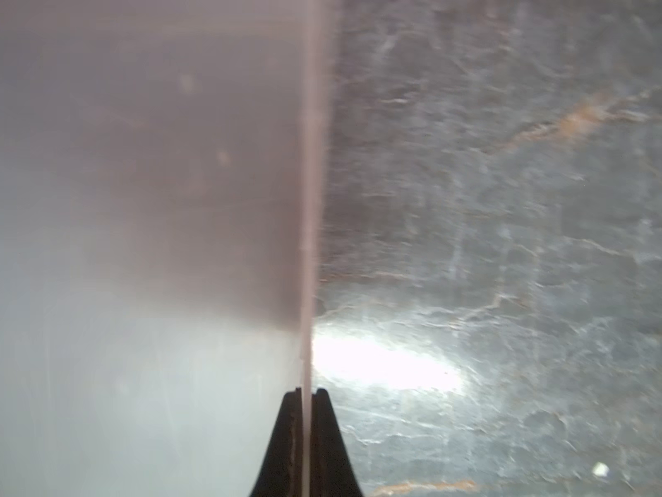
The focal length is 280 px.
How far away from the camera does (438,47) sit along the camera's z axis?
0.362ft

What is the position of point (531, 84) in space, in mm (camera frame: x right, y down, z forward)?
(77, -60, 116)

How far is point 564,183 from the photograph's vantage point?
0.124m

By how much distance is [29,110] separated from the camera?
101 millimetres

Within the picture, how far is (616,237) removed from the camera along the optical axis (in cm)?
13.0

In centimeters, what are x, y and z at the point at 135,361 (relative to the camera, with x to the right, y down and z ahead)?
(-9.5, 5.1, 12.6)

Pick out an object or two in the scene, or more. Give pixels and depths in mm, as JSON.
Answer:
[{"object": "table", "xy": [534, 223], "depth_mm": 127}]

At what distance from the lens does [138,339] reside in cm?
12.4

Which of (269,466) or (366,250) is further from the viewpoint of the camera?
(366,250)

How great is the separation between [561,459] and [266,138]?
0.203 m

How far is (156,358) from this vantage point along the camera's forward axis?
0.417 feet

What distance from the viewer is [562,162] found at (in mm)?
122

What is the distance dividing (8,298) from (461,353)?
0.700ft

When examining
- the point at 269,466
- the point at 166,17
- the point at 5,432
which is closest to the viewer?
the point at 269,466

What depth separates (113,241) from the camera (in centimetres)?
11.5

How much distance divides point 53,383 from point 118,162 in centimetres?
10.9

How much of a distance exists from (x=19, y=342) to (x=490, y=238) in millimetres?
223

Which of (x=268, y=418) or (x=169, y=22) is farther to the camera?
(x=268, y=418)
